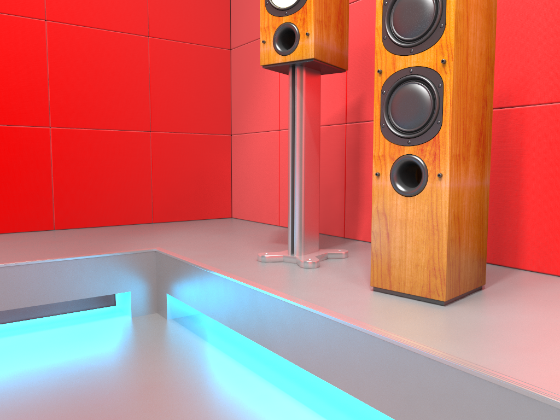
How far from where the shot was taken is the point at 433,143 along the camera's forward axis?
110cm

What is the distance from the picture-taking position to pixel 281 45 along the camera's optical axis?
154 cm

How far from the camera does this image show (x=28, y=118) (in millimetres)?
2280

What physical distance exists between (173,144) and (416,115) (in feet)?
6.03

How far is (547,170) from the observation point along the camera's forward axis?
1422 millimetres

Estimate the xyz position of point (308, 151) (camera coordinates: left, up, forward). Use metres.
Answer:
(-0.09, 0.19, 1.60)

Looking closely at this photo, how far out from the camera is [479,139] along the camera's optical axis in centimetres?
118

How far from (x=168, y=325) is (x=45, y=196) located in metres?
1.07

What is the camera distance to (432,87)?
1.09m

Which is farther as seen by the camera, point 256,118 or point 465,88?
point 256,118

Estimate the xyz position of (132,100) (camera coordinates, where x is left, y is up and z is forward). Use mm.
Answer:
(779, 575, 2555)

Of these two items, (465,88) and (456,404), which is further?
(465,88)

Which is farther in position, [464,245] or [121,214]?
[121,214]

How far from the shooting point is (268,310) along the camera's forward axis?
1.23 metres

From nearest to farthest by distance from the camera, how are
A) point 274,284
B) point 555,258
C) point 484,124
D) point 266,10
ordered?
1. point 484,124
2. point 274,284
3. point 555,258
4. point 266,10

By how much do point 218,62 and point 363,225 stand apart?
55.3 inches

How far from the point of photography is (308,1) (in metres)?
1.46

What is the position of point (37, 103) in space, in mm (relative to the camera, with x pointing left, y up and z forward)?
(1148, 506, 2296)

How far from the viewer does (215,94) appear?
9.29 ft

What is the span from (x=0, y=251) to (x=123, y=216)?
81cm

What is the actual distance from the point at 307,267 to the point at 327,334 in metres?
0.47

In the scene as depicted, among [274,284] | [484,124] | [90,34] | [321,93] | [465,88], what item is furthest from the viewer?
[90,34]

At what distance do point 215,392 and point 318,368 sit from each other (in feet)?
1.00
